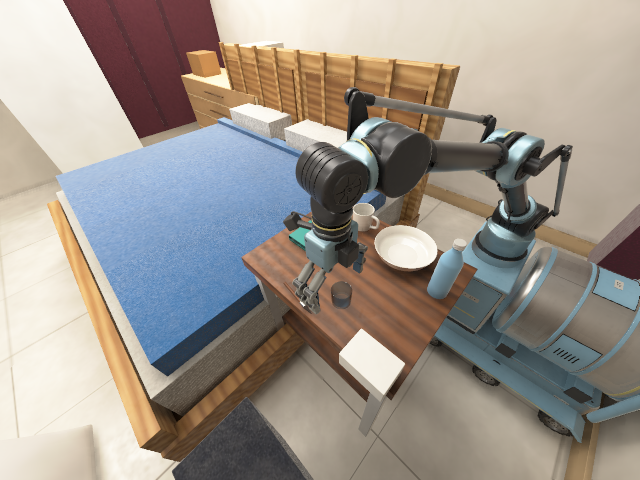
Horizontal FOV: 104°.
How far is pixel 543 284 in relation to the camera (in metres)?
0.942

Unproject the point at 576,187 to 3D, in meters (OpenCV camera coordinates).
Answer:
(1.740, -0.356, 1.696)

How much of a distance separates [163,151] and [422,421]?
8.273 feet

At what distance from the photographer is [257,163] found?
1.819 m

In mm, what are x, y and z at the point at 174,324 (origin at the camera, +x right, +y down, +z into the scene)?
(-539, 313, 927)

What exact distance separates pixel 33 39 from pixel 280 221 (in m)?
2.715

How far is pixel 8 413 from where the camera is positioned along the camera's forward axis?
4.225 ft

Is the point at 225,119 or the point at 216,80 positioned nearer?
the point at 225,119

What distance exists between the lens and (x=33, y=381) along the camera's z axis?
4.576 ft

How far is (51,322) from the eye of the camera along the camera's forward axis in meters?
1.657

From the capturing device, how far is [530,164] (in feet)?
1.870

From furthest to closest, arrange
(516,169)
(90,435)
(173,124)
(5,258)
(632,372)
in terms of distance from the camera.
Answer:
(173,124) → (5,258) → (90,435) → (632,372) → (516,169)

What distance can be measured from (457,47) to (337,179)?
214.2 cm

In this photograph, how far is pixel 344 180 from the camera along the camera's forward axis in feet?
1.010

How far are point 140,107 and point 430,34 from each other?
11.304ft

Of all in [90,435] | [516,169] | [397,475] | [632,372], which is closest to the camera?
[516,169]

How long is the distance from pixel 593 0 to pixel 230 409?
2677 millimetres

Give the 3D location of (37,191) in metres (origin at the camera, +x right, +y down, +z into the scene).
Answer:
(-3.268, -0.561, 2.893)

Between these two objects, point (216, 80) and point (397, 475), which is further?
point (216, 80)

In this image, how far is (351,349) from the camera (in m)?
0.616

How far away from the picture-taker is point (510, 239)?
98.1cm

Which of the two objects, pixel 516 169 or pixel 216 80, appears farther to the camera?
pixel 216 80

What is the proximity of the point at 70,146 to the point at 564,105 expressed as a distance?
13.398 feet
